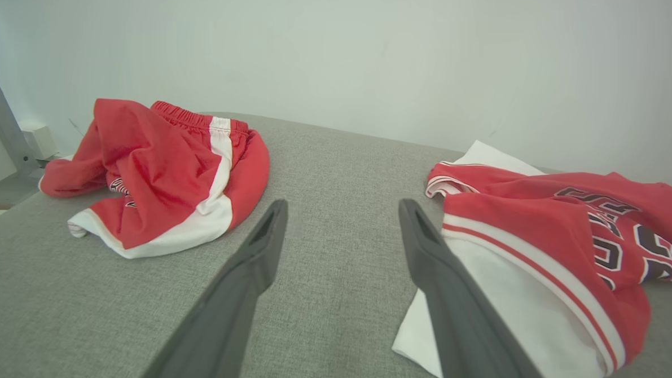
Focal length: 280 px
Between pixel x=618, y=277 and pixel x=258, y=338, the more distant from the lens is pixel x=618, y=277.
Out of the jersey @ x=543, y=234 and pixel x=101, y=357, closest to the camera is pixel x=101, y=357.
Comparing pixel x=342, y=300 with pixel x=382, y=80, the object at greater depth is pixel x=382, y=80.
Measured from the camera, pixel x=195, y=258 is 208mm away.
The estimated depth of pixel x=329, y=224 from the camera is 250mm.
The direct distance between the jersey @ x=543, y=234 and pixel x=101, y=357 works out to 292mm.
